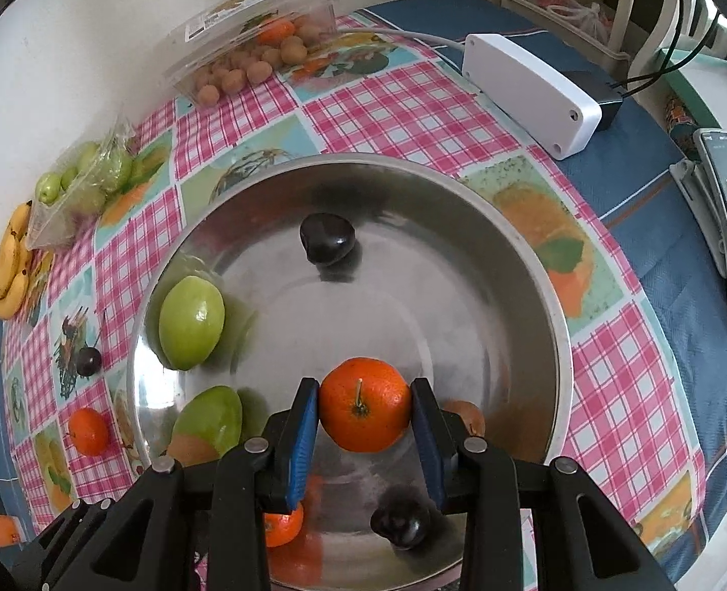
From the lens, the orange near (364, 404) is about 11.0 cm away.
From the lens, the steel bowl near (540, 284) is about 12.1 cm away.
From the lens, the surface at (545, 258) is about 15.8 cm away.
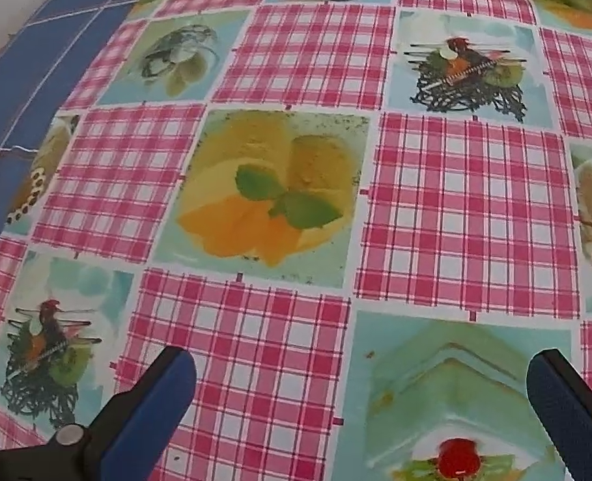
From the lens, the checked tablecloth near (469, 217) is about 20.8 cm away.
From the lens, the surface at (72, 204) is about 26.9 cm away.
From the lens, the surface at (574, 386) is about 7.3 cm away.
